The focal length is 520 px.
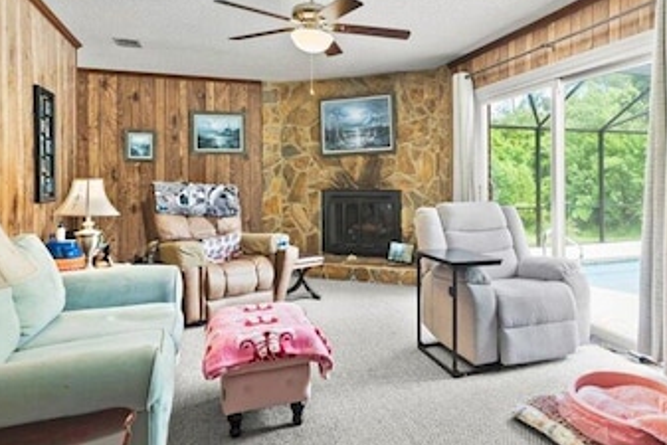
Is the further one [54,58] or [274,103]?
[274,103]

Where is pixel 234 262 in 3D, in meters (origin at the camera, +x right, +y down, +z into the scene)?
(-0.80, 0.31, 4.77)

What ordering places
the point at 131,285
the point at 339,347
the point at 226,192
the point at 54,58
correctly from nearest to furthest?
the point at 131,285 → the point at 339,347 → the point at 54,58 → the point at 226,192

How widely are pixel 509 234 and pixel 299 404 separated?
192cm

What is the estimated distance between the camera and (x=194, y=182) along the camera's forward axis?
6.12m

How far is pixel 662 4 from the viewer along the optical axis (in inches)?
98.4

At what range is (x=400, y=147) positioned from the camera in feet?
19.2

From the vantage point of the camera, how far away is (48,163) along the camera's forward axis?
14.1 ft

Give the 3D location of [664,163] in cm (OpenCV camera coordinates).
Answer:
(185, -33, 261)

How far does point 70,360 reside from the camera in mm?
1687

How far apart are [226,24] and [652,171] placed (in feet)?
10.9

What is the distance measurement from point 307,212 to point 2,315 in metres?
4.35

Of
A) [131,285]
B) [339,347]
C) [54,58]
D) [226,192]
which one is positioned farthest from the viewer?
[226,192]

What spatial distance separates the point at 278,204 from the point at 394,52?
251 cm

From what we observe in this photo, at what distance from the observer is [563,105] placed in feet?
12.5

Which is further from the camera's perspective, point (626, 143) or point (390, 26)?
point (390, 26)

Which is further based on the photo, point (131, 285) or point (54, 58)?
point (54, 58)

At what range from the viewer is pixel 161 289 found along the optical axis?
10.4ft

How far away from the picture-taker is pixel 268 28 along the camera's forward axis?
13.9 ft

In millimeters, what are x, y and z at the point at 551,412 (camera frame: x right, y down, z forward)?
(1028, 878, 2373)

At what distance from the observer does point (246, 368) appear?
2514 mm

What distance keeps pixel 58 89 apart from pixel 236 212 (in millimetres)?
1893

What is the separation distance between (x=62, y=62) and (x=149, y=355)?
3.91 metres
